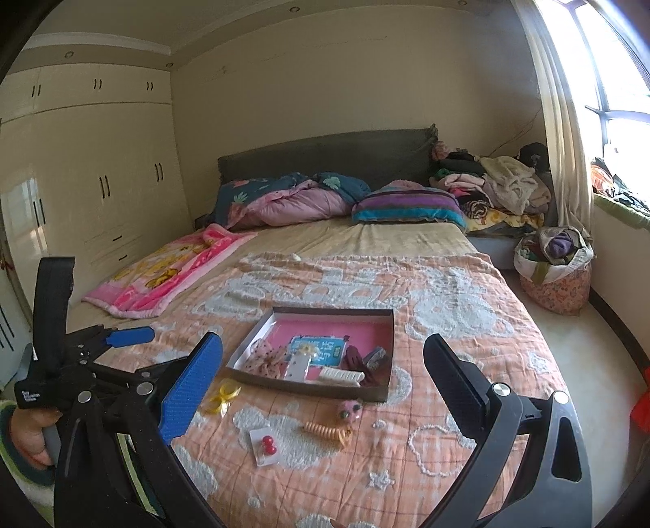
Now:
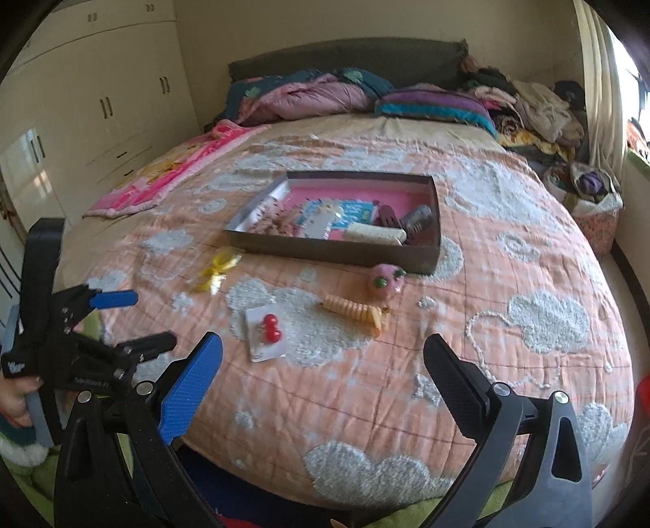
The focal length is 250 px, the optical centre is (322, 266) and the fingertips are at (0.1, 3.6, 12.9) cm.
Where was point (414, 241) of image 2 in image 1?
[372, 376]
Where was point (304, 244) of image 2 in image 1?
[289, 384]
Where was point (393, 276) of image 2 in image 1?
[353, 410]
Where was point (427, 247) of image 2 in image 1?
[379, 386]
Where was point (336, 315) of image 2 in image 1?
[314, 436]
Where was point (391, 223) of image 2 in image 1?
[355, 361]
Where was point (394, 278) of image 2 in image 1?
[353, 411]
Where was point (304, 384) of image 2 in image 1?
[293, 480]
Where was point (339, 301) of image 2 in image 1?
[315, 427]
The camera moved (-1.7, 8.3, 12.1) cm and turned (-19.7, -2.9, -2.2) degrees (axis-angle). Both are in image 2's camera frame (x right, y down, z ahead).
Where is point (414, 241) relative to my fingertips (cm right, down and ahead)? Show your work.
Same point in image 1: (372, 376)
Lens distortion: too large to triangulate
Depth ≈ 32.3 cm
Right of the camera ≈ 12.5 cm
Down from the camera ≈ -3.4 cm
Offset = (right, down, depth) - fingertips = (12.5, -3.4, 32.3) - (0.1, 3.6, 12.9) = (12.4, -7.0, 19.4) cm
Would the fingertips close on that exact spot? no
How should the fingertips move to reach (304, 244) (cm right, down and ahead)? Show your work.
Same point in image 1: (289, 384)
Lens distortion: too large to triangulate
Depth ≈ 31.4 cm
Right of the camera = (x - centre x) * depth / focal length = (304 - 322) * 31.4 / 250 = -2.3 cm
Down from the camera = (y - centre y) * depth / focal length = (244 - 266) * 31.4 / 250 = -2.8 cm
Offset = (right, down, depth) - fingertips = (-2.3, -2.8, 31.4) - (0.1, 3.6, 12.9) = (-2.4, -6.4, 18.5) cm
Would the fingertips close on that exact spot? no
